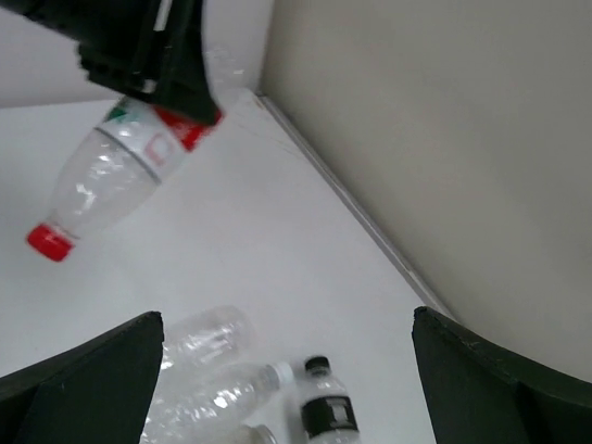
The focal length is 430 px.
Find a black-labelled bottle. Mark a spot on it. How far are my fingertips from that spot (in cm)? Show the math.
Where the fingertips would meet: pixel (287, 319), depth ≈ 14.9 cm
Black-labelled bottle: pixel (330, 428), depth ≈ 46.9 cm
Ahead = object depth − fingertip depth = 46.9 − 14.9 = 32.0 cm
Right of the fingertips ≈ 3.6 cm
Down from the fingertips ≈ 16.1 cm
Total distance = √(ahead² + right² + down²) = √(32.0² + 3.6² + 16.1²) = 36.0 cm
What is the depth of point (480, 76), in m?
0.58
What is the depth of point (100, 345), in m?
0.11
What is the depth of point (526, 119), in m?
0.55
